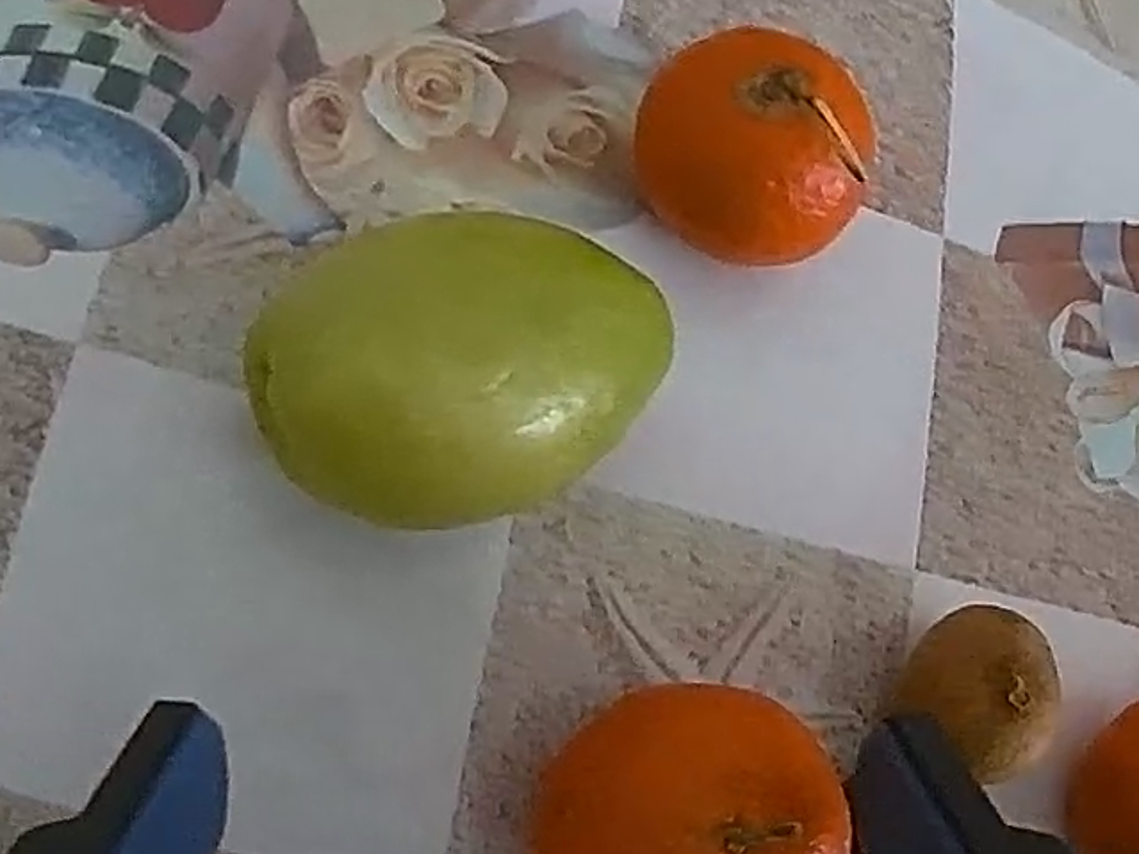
A point one quarter of the way from the small brown fruit at (981,671) toward the orange at (694,817) lies on which side of the small brown fruit at (981,671), left or right? left
Would shifting the green fruit at (437,373) a little to the left in the picture bring it closer to the orange at (694,817) there? no
If the small brown fruit at (981,671) and the green fruit at (437,373) swapped places, on which side of the small brown fruit at (981,671) would the green fruit at (437,373) then be in the image, right or left? right
Does a band rising from the image's bottom edge touch the green fruit at (437,373) before it touches the orange at (694,817)? no
